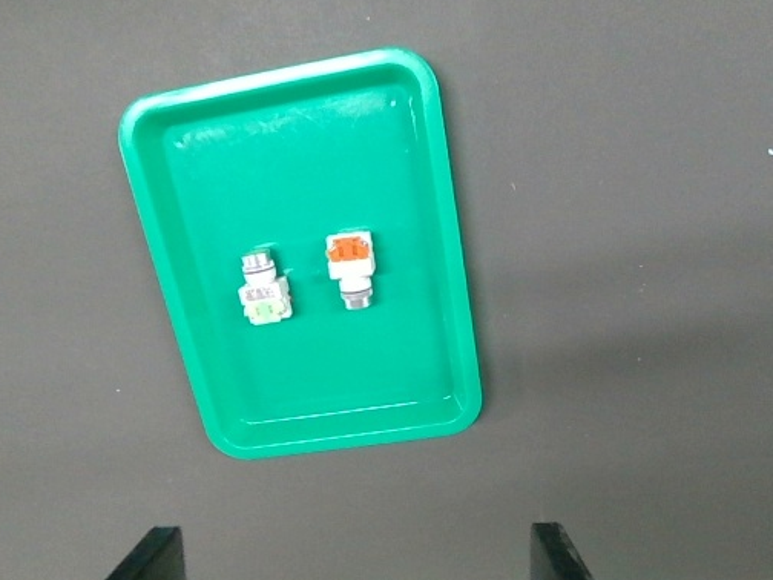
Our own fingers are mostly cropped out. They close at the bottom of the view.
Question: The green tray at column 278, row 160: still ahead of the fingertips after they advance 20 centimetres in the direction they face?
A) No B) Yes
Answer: B

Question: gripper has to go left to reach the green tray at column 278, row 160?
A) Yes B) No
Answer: A

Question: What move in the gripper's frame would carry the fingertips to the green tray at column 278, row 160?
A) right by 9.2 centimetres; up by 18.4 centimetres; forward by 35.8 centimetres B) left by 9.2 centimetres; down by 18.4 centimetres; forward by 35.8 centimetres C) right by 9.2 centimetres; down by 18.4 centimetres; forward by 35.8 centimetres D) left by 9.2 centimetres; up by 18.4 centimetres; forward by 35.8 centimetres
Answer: D

